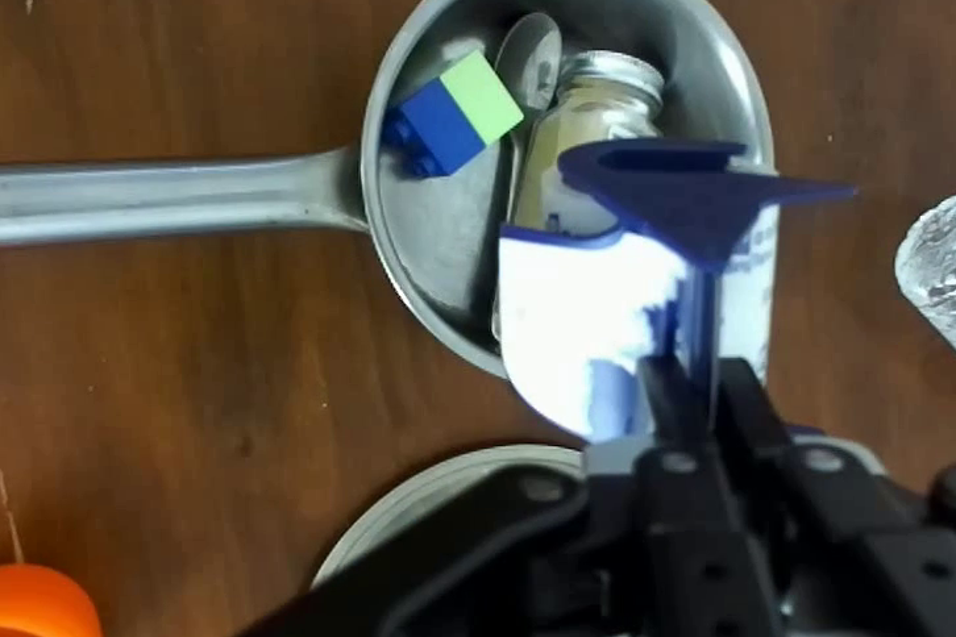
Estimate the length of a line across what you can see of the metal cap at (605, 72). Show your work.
True size: about 3.9 cm
Endpoints: (564, 64), (662, 85)
Size in pixels = sqrt((662 - 564)^2 + (85 - 64)^2) = 100 px
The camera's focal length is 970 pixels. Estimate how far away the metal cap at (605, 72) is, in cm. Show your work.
Distance = focal length * true size / size in pixels = 970 * 3.9 / 100 = 37.8 cm
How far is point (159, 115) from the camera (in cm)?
35.9
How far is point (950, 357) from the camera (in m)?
0.502
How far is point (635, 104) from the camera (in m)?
0.371
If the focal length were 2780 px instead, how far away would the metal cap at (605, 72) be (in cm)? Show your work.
Distance = focal length * true size / size in pixels = 2780 * 3.9 / 100 = 108.4 cm
